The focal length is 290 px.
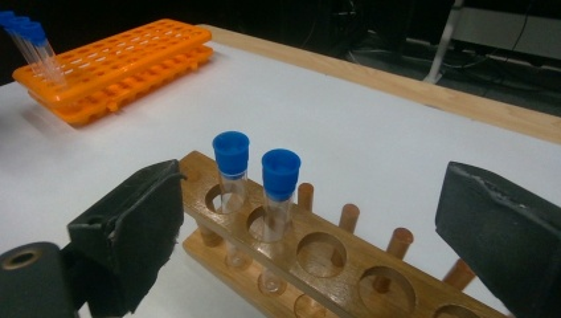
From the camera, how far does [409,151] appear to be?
30.2 centimetres

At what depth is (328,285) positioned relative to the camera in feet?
0.396

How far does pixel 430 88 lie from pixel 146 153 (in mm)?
404

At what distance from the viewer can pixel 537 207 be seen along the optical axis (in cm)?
6.2

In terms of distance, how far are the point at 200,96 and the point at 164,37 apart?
12.3cm

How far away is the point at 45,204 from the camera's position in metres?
0.267

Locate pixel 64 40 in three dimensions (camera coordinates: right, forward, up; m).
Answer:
(-0.734, 0.970, 0.401)

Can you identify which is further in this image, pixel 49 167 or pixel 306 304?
pixel 49 167

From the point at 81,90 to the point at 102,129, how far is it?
49 mm

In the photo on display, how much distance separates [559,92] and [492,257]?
2.020 metres

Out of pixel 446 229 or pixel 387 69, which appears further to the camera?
pixel 387 69

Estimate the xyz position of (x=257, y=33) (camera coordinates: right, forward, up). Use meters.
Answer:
(-0.126, 1.588, 0.690)

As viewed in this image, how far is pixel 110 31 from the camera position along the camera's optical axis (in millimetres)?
1113

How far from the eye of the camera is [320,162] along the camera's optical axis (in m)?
0.296

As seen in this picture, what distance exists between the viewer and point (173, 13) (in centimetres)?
136.2

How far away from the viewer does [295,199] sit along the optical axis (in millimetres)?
259

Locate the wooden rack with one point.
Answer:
(331, 264)

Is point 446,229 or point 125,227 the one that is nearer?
point 125,227
